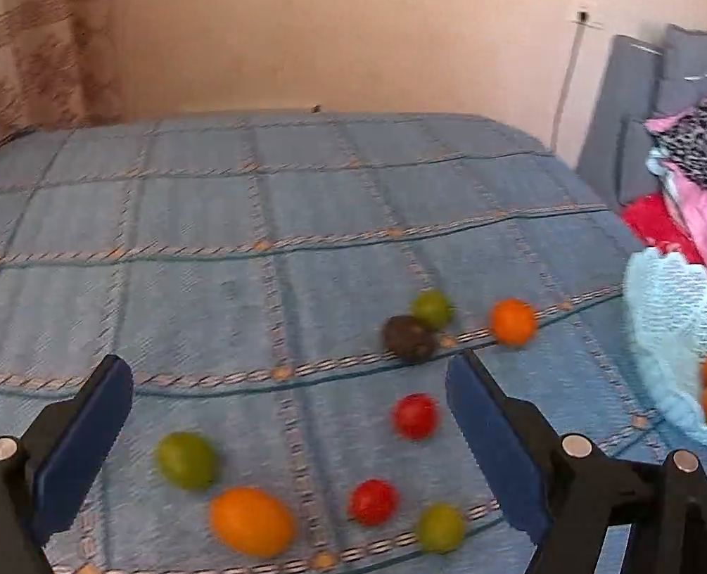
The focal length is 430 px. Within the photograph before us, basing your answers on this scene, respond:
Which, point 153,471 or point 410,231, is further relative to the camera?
point 410,231

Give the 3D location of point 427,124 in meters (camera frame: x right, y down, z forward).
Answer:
(0.115, -0.237, 0.603)

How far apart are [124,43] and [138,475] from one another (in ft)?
3.81

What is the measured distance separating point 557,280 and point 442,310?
0.478 feet

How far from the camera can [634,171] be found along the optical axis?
4.388 ft

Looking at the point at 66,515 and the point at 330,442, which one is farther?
the point at 330,442

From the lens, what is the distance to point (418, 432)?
255mm

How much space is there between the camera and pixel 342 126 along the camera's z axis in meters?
0.57

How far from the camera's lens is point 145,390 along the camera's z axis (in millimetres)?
251

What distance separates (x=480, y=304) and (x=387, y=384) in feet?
0.38

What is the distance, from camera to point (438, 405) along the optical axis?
0.28 meters

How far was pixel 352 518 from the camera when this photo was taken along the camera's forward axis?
0.22 m

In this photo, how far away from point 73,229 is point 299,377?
254mm

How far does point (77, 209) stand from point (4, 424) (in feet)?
0.78

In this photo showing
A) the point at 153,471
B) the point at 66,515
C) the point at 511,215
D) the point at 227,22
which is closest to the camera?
the point at 66,515

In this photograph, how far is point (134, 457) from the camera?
0.715 feet

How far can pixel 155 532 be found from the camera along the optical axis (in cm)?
19.1

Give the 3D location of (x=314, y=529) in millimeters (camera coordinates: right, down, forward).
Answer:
(-17, 137, 215)

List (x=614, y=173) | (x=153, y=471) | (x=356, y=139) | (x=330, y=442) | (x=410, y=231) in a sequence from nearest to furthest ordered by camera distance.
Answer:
(x=153, y=471)
(x=330, y=442)
(x=410, y=231)
(x=356, y=139)
(x=614, y=173)

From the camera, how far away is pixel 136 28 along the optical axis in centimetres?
90.1

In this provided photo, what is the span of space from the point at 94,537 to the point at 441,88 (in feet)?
4.60

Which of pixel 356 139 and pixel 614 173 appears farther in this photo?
pixel 614 173

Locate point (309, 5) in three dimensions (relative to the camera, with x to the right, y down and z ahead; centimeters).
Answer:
(-9.8, -76.3, 99.1)
